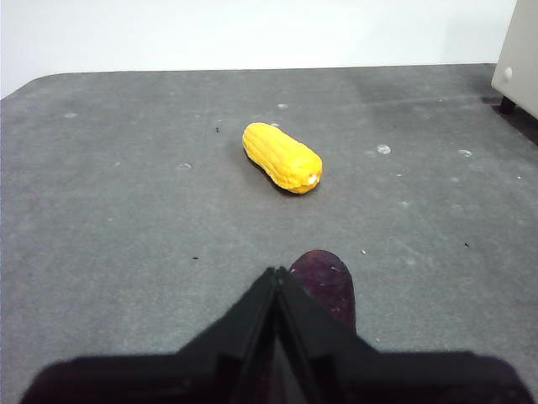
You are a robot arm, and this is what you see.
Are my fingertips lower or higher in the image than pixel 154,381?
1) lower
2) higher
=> 2
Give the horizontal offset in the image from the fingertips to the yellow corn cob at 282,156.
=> right: 0.5 cm
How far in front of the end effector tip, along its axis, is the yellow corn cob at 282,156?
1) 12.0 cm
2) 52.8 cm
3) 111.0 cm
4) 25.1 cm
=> 4
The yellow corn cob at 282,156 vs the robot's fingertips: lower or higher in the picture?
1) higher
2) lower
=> 1
